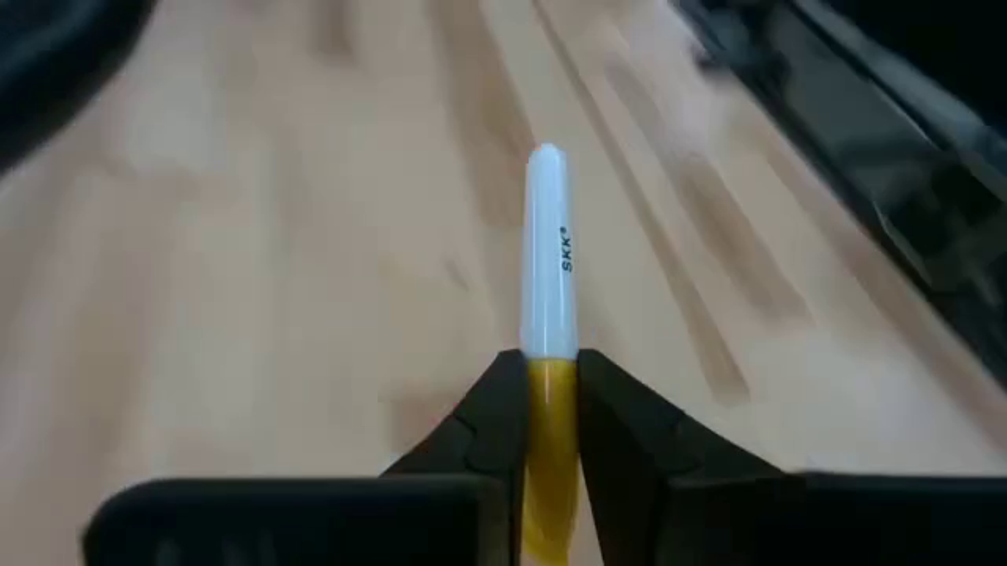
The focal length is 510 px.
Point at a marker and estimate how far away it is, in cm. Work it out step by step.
Pixel: (551, 346)
Endpoints: (524, 353), (576, 353)
Size in the image = 576 - 524 = 52 px
Real size ≈ 1.0 cm
Depth = focal length × real size / size in the image = 510 × 1.0 / 52 = 9.8 cm
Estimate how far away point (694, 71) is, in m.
0.32
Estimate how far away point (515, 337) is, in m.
0.20
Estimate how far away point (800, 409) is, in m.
0.19
